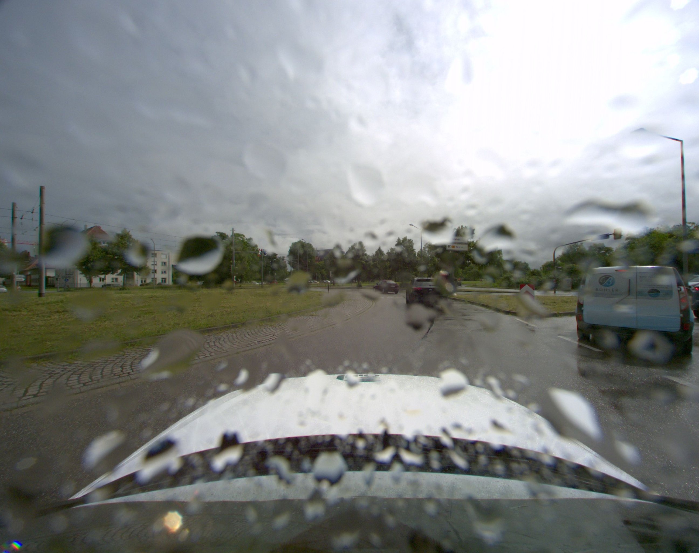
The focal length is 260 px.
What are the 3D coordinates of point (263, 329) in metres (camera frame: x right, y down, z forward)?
(-2.47, 1.46, 7.10)

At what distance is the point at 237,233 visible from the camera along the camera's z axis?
2641 inches

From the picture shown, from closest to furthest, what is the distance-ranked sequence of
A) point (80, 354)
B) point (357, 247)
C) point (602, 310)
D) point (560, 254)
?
point (80, 354) → point (602, 310) → point (560, 254) → point (357, 247)

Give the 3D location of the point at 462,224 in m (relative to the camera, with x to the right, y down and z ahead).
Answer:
(15.84, -7.33, 38.37)

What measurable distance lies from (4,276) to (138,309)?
10321 centimetres

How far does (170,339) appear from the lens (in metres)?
5.94

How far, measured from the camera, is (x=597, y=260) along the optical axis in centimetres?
3475

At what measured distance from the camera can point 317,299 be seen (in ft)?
50.2

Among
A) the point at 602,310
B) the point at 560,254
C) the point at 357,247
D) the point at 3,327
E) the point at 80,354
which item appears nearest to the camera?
the point at 80,354

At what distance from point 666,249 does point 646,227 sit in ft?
11.2

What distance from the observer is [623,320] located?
18.5 ft

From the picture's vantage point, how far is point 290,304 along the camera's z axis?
11.3 meters

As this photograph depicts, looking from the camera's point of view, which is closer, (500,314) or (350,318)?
(350,318)

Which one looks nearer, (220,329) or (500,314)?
(220,329)

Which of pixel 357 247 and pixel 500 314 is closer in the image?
pixel 500 314

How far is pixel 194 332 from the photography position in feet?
21.1

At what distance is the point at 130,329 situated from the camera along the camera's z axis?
20.3 ft

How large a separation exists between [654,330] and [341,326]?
22.9 feet

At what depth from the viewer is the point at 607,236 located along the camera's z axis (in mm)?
24167

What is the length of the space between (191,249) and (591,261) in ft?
260

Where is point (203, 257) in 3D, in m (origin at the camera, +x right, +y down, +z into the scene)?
(-40.82, -4.63, 70.67)

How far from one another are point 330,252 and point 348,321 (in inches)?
2243

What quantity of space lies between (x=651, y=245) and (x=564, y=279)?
3480cm
